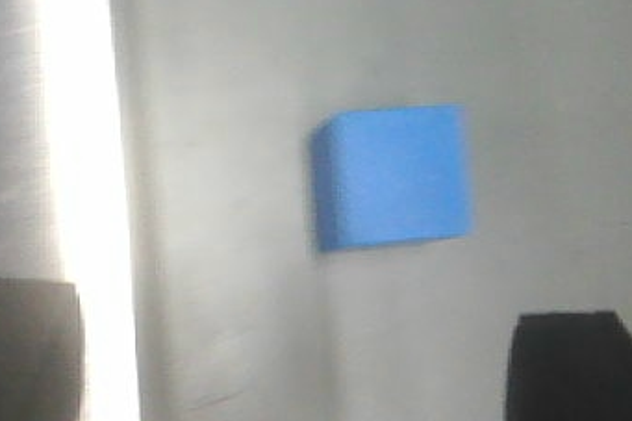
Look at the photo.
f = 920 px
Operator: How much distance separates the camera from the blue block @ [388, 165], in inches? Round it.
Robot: The depth is 9 inches.
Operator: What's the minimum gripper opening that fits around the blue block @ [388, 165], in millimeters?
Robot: Approximately 43 millimeters.
